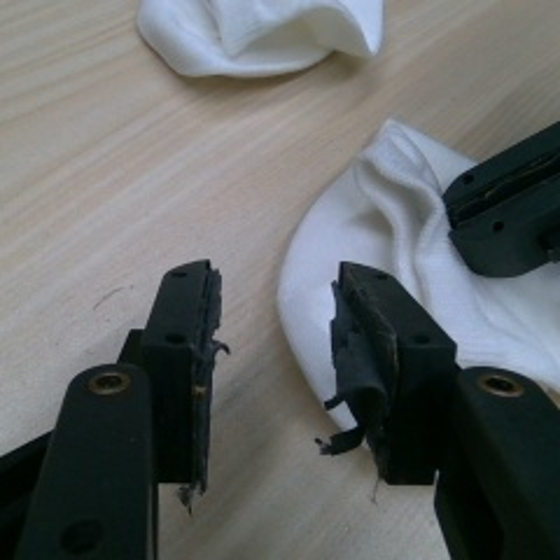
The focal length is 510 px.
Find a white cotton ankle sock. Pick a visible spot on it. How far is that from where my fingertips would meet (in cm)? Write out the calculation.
Where the fingertips would meet: pixel (276, 313), depth ≈ 11.4 cm
White cotton ankle sock: pixel (218, 38), depth ≈ 18.1 cm
Forward = object depth − fingertip depth = 18.1 − 11.4 = 6.7 cm
Right of the fingertips ≈ -1.5 cm
Down from the fingertips ≈ -9.4 cm
Distance = √(forward² + right² + down²) = √(6.7² + (-1.5)² + (-9.4)²) = 11.6 cm
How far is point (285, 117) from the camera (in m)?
0.180
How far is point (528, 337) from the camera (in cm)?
12.3
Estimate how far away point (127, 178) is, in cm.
15.6
